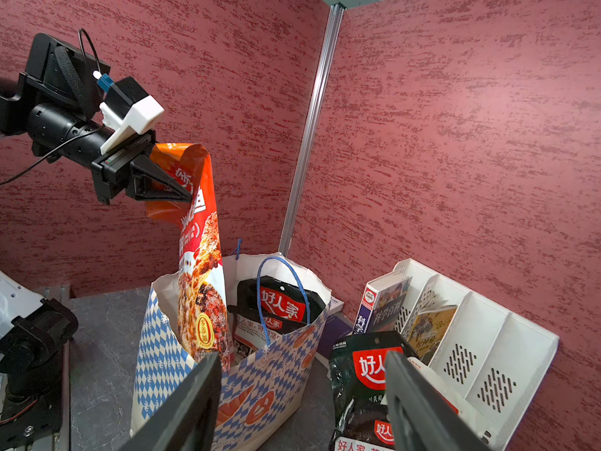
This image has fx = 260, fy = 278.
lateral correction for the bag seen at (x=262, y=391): Left.
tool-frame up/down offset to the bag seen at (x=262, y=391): Down by 26.4 cm.
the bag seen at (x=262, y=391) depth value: 35.2 cm.
